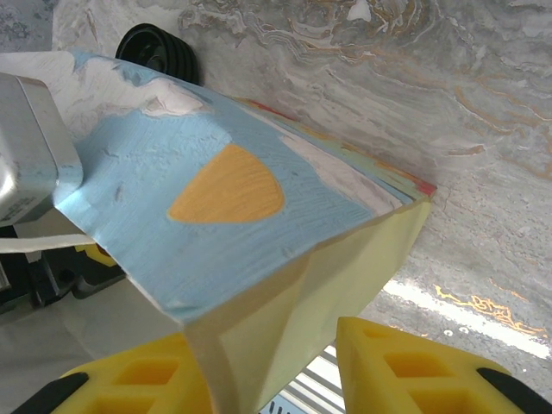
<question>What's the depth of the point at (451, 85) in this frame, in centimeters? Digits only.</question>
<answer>25.8</answer>
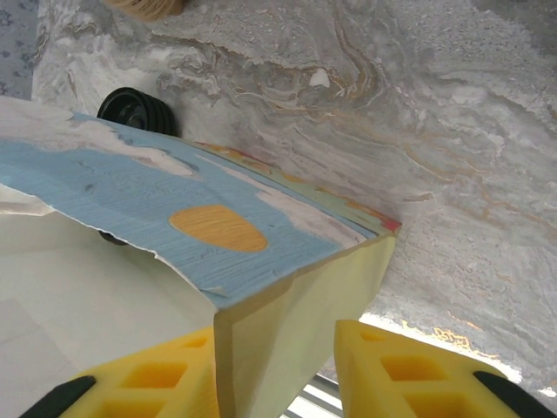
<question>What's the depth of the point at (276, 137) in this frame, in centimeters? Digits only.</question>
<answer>36.0</answer>
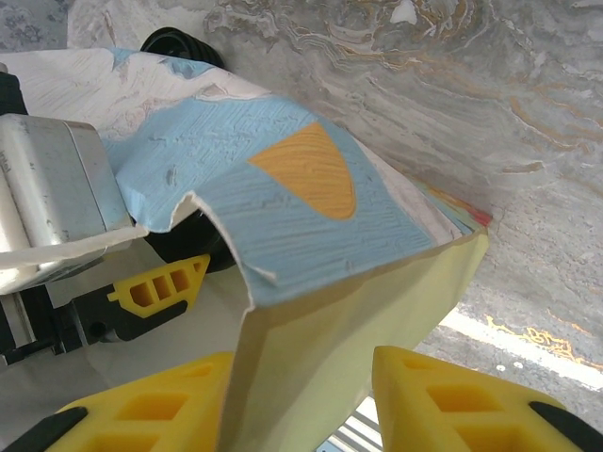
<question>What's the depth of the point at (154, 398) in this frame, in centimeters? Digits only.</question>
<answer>7.2</answer>
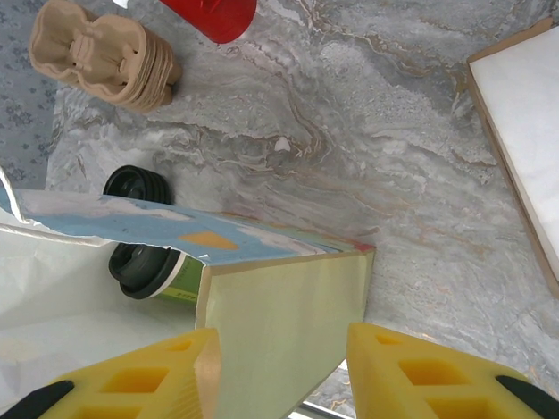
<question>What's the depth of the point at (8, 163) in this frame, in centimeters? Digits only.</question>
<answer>67.8</answer>
